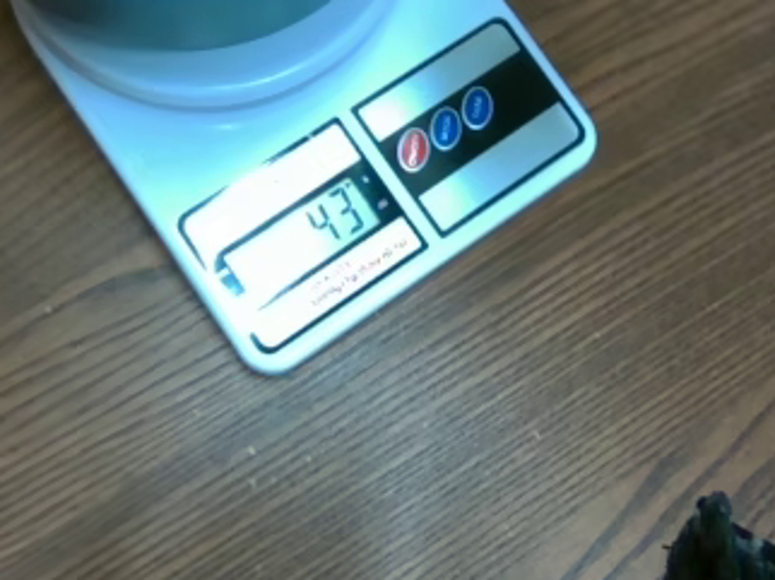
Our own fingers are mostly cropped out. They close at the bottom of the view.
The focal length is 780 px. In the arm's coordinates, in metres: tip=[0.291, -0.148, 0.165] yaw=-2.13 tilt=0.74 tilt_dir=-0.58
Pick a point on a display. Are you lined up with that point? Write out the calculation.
Display: pixel (321, 227)
Spot straight below the gripper: (297, 520)
Gap right in the image ~ 0.007 m
Gap up in the image ~ 0.096 m
Image right, in the arm's axes = (cos(yaw), sin(yaw)) = (cos(-2.13), sin(-2.13)) = (-0.531, -0.848)
Image up, in the arm's axes = (-sin(yaw), cos(yaw)) = (0.848, -0.531)
Move = gap right * image right + gap up * image up = 0.007 * (-0.531, -0.848) + 0.096 * (0.848, -0.531) = (0.078, -0.057) m
Goal = tip + move = (0.291, -0.148) + (0.078, -0.057) = (0.369, -0.205) m
Distance to move = sqrt(0.078**2 + (-0.057)**2) = 0.097 m
Lined up (within 0.02 m)? 0.097 >= 0.02, so no
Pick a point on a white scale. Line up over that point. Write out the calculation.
White scale: pixel (326, 150)
Spot straight below the gripper: (297, 520)
Gap right in the image ~ 0.009 m
Gap up in the image ~ 0.123 m
Image right, in the arm's axes = (cos(yaw), sin(yaw)) = (cos(-2.13), sin(-2.13)) = (-0.531, -0.848)
Image up, in the arm's axes = (-sin(yaw), cos(yaw)) = (0.848, -0.531)
Move = gap right * image right + gap up * image up = 0.009 * (-0.531, -0.848) + 0.123 * (0.848, -0.531) = (0.100, -0.073) m
Goal = tip + move = (0.291, -0.148) + (0.100, -0.073) = (0.391, -0.221) m
Distance to move = sqrt(0.100**2 + (-0.073)**2) = 0.124 m
Lined up before moving (within 0.02 m)? 0.124 >= 0.02, so no
